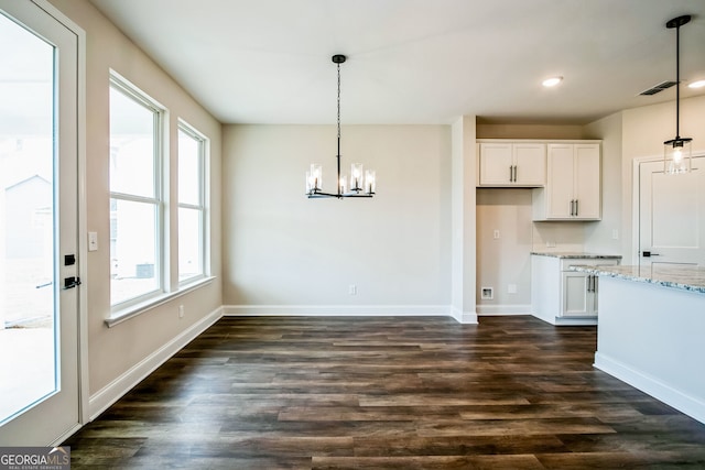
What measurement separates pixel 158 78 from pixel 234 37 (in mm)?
992

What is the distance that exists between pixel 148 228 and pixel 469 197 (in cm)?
377

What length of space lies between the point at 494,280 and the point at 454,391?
2555mm

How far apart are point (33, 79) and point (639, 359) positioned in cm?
454

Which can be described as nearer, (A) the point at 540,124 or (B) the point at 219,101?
(B) the point at 219,101

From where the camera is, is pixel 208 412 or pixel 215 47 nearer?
pixel 208 412

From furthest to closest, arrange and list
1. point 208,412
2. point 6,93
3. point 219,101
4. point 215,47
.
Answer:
point 219,101 → point 215,47 → point 208,412 → point 6,93

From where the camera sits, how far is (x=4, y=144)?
156 cm

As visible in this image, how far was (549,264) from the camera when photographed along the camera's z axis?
13.9ft

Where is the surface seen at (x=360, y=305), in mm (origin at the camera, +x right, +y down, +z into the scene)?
(123, 1046, 4586)

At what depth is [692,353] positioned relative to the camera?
7.00ft

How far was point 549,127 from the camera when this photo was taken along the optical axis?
15.0 ft

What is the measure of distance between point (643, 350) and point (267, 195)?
441 cm

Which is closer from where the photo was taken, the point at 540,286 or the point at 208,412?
the point at 208,412

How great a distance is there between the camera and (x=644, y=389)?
2430 millimetres

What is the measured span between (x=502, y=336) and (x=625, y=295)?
1.37 metres

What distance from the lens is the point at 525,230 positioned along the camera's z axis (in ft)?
15.0

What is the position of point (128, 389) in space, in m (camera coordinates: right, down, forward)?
(-1.76, 1.21, 2.43)

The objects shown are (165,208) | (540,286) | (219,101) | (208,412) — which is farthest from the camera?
(540,286)

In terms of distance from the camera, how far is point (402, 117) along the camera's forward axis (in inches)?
167

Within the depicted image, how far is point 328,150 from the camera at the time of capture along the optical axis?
452cm

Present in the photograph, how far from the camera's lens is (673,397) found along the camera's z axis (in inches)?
87.9

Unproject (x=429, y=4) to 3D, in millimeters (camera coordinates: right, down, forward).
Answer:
(523, -1572, 2109)
